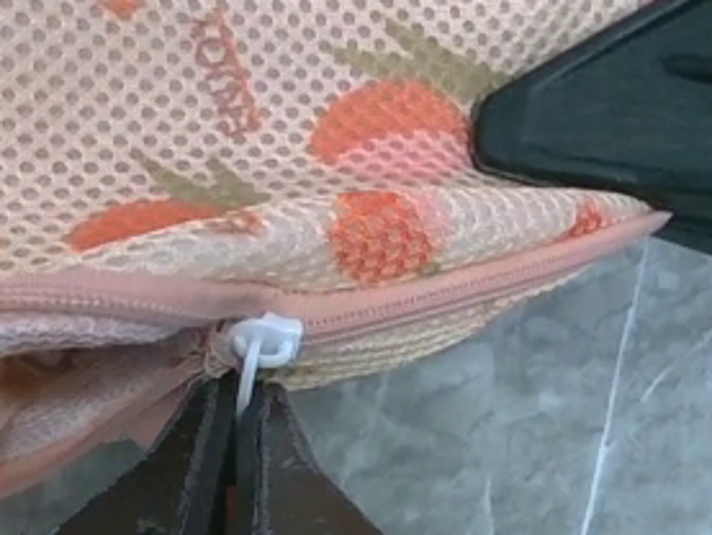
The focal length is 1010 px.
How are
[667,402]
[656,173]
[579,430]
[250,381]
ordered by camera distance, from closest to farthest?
[250,381]
[656,173]
[579,430]
[667,402]

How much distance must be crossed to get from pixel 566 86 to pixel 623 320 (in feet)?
0.478

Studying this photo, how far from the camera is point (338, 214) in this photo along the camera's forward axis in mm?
160

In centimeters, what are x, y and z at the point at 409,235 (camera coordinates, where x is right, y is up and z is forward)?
(0.8, 0.5, 16.0)

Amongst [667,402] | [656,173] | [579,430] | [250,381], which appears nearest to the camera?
[250,381]

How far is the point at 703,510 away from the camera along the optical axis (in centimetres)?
31.5

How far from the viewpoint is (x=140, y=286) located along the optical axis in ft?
0.478

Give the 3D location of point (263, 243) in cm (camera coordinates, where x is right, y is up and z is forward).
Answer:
(-1.4, 0.4, 15.4)

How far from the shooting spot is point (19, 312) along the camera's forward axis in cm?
14.2

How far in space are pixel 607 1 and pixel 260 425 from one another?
4.25 inches

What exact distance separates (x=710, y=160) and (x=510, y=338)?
4.58 inches

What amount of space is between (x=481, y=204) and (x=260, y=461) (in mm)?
70

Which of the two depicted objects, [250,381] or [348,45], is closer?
[250,381]

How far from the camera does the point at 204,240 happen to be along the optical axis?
152 millimetres

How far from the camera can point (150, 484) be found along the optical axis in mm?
99

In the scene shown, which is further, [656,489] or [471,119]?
[656,489]

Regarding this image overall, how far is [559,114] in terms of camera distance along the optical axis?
17.3cm

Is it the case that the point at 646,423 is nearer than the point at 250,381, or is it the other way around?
the point at 250,381

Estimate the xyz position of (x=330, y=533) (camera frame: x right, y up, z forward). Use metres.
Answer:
(-0.002, -0.023, 0.088)

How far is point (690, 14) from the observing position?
17.5cm

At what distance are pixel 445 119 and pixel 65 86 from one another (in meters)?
0.067

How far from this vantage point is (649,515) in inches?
11.88

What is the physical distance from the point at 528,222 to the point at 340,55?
0.155 feet
